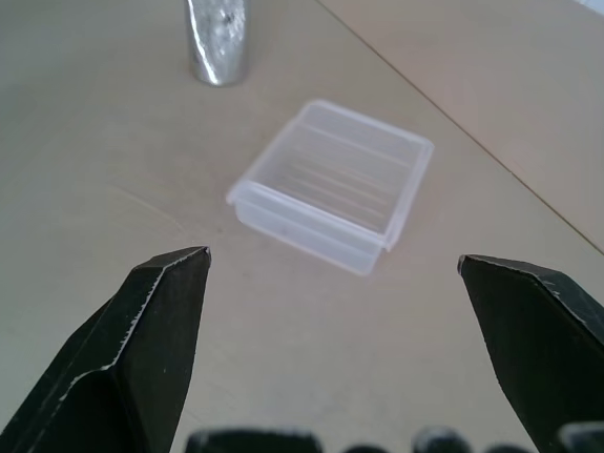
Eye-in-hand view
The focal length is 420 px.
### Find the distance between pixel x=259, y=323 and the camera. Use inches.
The depth is 9.5 in.

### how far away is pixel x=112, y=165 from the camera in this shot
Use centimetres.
30.1 cm.

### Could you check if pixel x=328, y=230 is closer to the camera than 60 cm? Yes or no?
yes

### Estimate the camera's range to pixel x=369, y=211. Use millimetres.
Estimated at 297 mm.

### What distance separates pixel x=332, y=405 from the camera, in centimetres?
Estimated at 21.8 cm.

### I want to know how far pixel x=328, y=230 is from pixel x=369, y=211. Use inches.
Roughly 1.7 in in a straight line.

